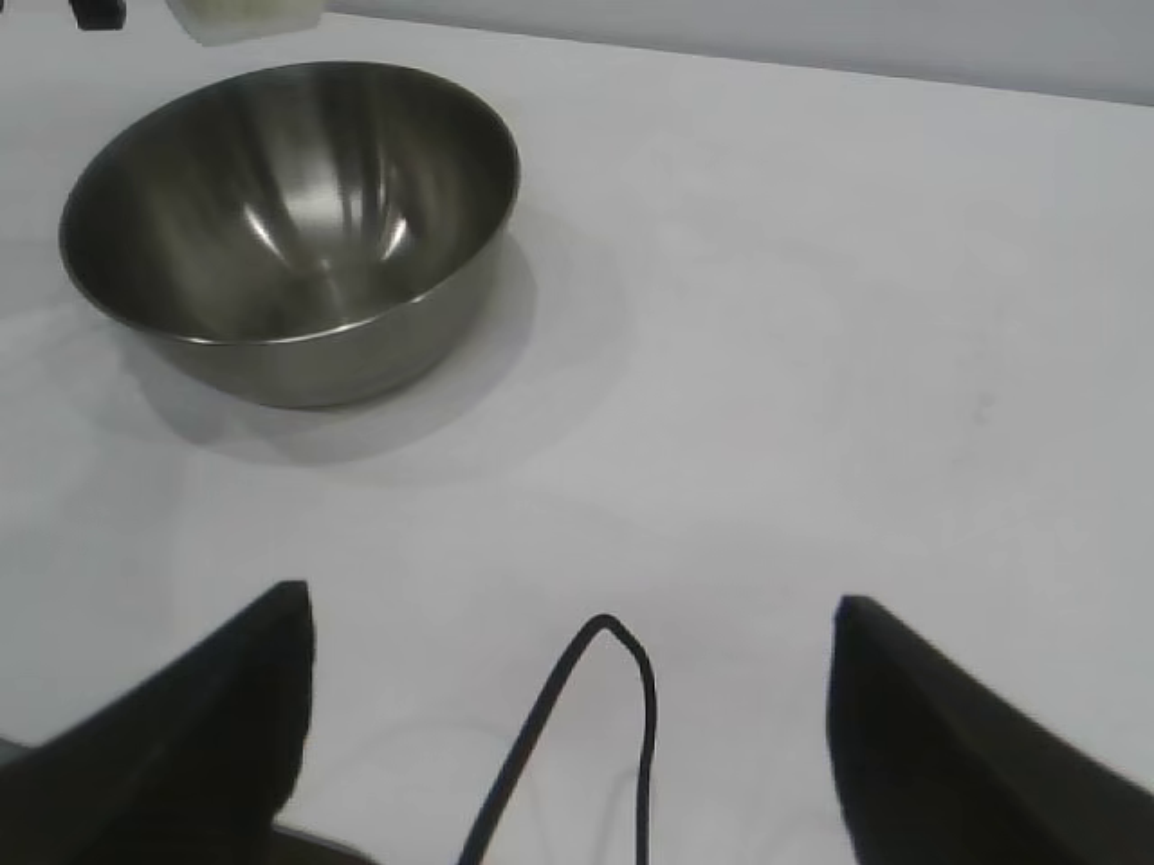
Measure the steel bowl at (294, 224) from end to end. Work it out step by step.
True size ~ 20.1 cm
Edges: (90, 166), (490, 279)
Size in pixels = sqrt((490 - 90)**2 + (279 - 166)**2) = 416 px
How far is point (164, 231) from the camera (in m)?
0.479
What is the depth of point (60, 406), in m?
0.466
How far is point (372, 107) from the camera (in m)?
0.513
